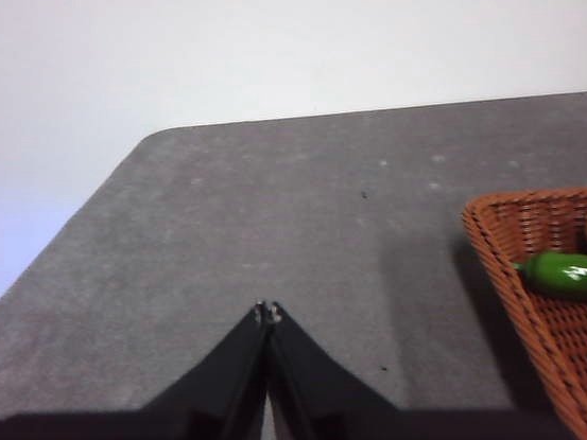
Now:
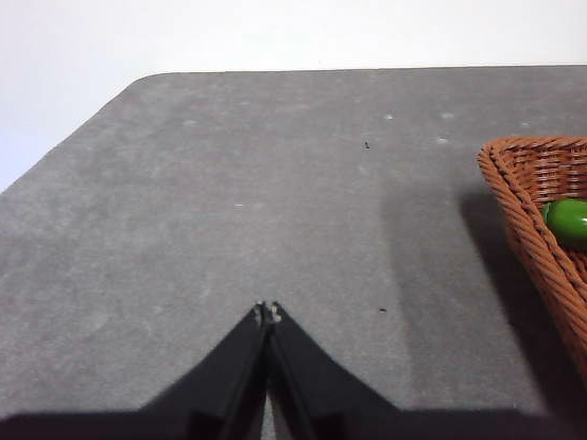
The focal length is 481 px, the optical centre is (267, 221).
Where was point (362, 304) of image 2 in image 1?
[365, 364]
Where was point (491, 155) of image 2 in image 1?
[474, 215]
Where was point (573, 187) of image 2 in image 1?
[556, 236]
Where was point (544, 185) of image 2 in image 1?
[527, 235]
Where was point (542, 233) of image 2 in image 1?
[520, 297]
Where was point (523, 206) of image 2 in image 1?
[503, 269]
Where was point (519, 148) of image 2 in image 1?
[501, 204]
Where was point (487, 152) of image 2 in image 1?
[470, 211]
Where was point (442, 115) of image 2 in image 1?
[433, 157]
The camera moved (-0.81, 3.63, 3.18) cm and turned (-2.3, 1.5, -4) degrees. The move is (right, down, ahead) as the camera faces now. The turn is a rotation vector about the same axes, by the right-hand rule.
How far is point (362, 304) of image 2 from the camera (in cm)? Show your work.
Match in image 1: (365, 364)
Lens distortion: small
With the camera's turn undone = (365, 364) rotated by (2.3, -1.5, 4) degrees = (342, 349)
Shift in y = 349 - 304 = 45 px
Pixels from centre = 349 - 221 = 128 px
Depth = (focal length × move down - pixels from centre × move ahead) / shift = (481 × 3.63 - 128 × 3.18) / 45 = (1746.03 - 407.04) / 45 = 1338.99 / 45 = 29.8 cm
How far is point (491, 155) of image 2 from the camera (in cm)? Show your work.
Match in image 1: (474, 215)
Lens distortion: small
With the camera's turn undone = (474, 215) rotated by (2.3, -1.5, 4) degrees = (460, 210)
Shift in y = 210 - 155 = 55 px
Pixels from centre = 210 - 221 = -11 px
Depth = (focal length × move down - pixels from centre × move ahead) / shift = (481 × 3.63 - (-11) × 3.18) / 55 = (1746.03 - (-34.98)) / 55 = 1781.01 / 55 = 32.4 cm
